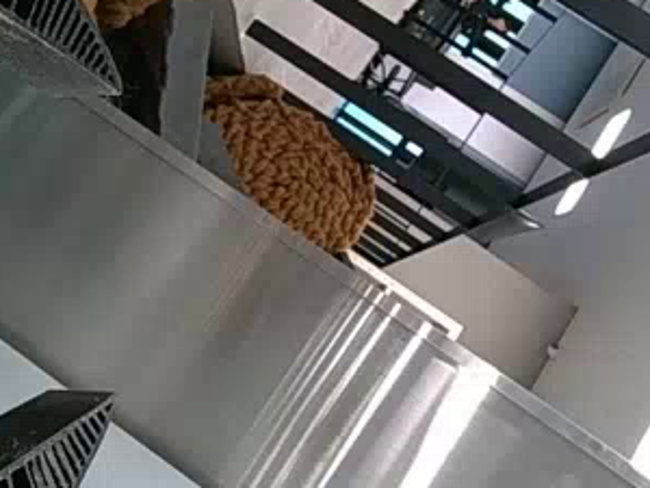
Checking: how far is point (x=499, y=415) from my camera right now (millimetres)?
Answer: 562 millimetres.
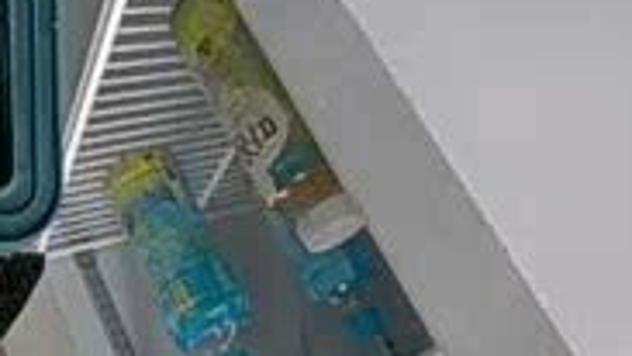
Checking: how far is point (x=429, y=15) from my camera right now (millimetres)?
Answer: 265 millimetres.
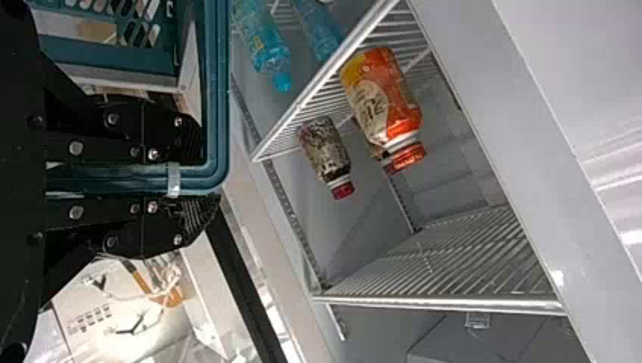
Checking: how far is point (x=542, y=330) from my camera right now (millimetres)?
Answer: 544 millimetres.
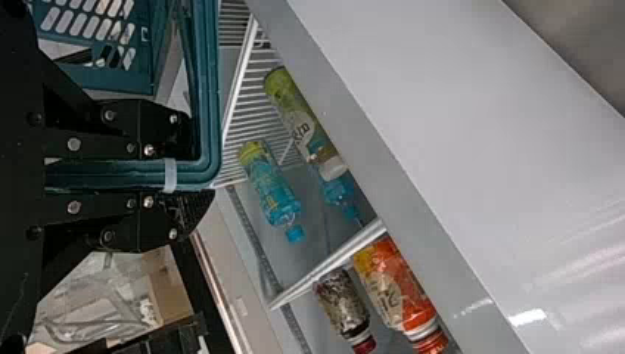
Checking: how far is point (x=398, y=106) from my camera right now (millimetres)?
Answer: 244 millimetres.
